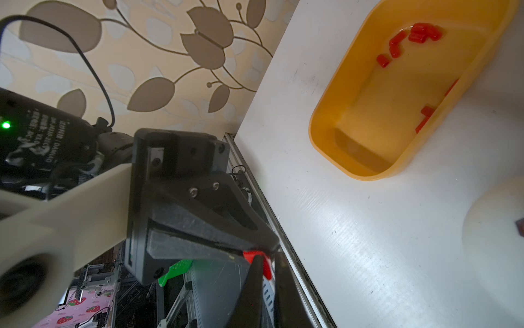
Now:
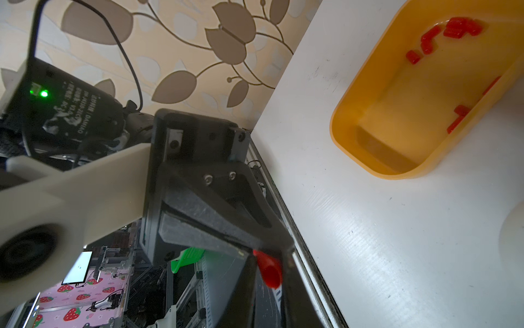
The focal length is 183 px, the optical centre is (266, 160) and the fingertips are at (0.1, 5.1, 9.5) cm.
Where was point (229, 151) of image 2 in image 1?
[211, 164]
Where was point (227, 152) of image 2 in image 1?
[208, 165]
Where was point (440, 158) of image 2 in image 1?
[411, 157]
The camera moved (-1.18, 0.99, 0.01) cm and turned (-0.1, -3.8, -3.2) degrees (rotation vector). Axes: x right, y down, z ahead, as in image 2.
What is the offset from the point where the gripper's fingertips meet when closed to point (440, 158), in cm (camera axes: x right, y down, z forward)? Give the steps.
Match in image 1: (411, 157)
Lens distortion: small
Without the rotation = (411, 157) rotated by (0.1, 3.8, 3.2) degrees = (432, 165)
Disparity in x = 432 - 440 = -8 px, too small to triangulate
Estimated depth ≈ 23.0 cm
Right of the camera = (x - centre x) × depth / focal length = (440 - 266) × 23.0 / 183 = 21.9 cm
Down from the camera = (y - centre y) × depth / focal length = (158 - 160) × 23.0 / 183 = -0.3 cm
Offset = (right, down, depth) - fingertips = (21.9, -0.3, 23.0) - (0.1, 5.1, 9.5) = (21.8, -5.4, 13.5) cm
Is that point where the fingertips would close? no
